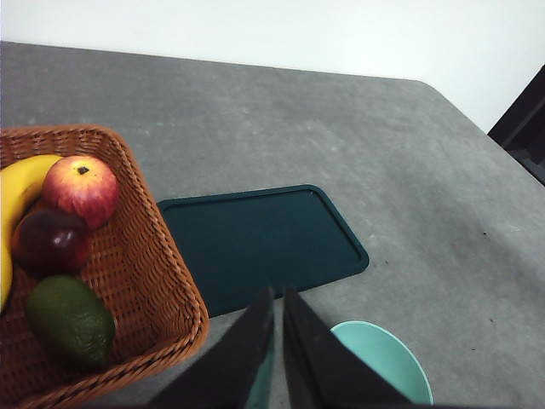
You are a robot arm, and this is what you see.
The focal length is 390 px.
- If I push the yellow fruit at (21, 179) from its left side, will it move away from the centre or toward the centre of the photo?
A: away from the centre B: toward the centre
- B: toward the centre
- Would the right arm have the shorter reach to the yellow fruit at (21, 179), if arms stood at the photo's left and right edges?
A: yes B: no
- B: no
